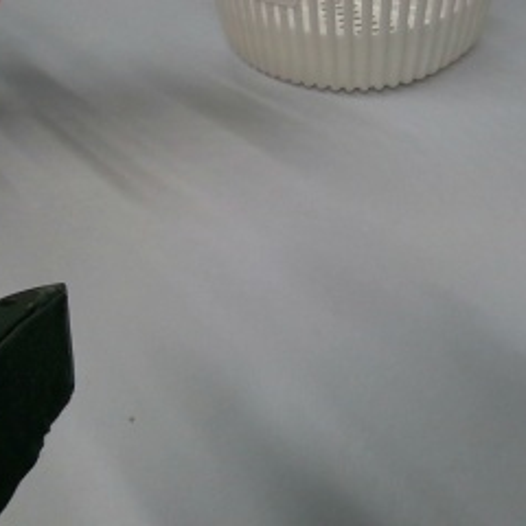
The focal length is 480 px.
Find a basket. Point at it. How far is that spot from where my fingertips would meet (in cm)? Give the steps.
Where the fingertips would meet: at (293, 290), depth ≈ 11.2 cm
Basket: at (336, 44), depth ≈ 22.1 cm
Ahead = object depth − fingertip depth = 22.1 − 11.2 = 10.9 cm
Right of the fingertips ≈ 2.9 cm
Down from the fingertips ≈ -10.8 cm
Straight-line distance = √(ahead² + right² + down²) = √(10.9² + 2.9² + (-10.8)²) = 15.6 cm
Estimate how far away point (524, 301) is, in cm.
15.6
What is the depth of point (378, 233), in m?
0.184
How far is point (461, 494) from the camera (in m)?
0.126
